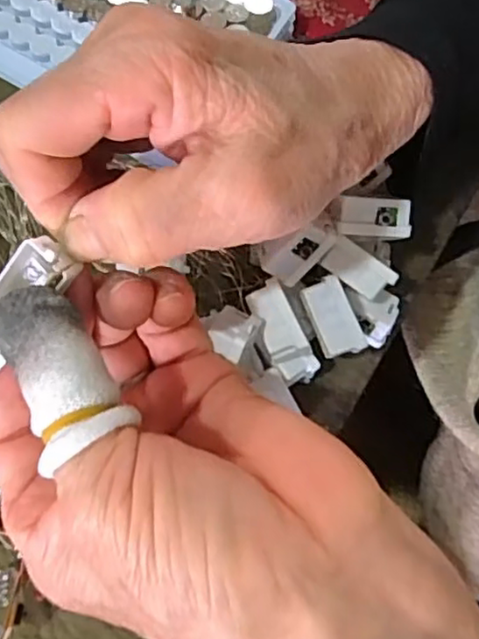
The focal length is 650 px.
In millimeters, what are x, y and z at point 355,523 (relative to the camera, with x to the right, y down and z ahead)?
(25, 43, 163)

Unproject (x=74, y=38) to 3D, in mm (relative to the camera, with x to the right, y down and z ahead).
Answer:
(-72, -123, 258)

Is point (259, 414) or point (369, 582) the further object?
point (259, 414)

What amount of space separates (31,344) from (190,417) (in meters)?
0.056

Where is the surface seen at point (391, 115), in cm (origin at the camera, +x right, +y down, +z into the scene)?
(4.3, -6.0, 18.3)

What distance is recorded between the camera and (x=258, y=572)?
5.87 inches

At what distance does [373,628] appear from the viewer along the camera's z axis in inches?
6.22

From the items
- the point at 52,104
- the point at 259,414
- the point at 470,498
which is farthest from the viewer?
the point at 470,498

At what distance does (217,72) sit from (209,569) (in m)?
0.110

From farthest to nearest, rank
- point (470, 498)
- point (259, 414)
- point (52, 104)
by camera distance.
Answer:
point (470, 498), point (259, 414), point (52, 104)

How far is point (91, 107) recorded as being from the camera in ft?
0.481

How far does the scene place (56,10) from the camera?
259 millimetres

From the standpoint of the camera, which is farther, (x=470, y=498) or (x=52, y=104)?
(x=470, y=498)

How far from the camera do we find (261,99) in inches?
6.02

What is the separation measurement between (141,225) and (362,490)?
0.082 metres

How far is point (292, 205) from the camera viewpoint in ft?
0.518

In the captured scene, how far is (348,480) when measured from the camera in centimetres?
16.9

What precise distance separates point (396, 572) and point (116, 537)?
0.064 metres

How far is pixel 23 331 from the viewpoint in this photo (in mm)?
164

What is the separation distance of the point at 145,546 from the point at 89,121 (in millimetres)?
96

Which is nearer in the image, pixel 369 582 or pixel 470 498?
pixel 369 582

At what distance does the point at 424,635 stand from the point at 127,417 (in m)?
0.080

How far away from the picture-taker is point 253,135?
152mm
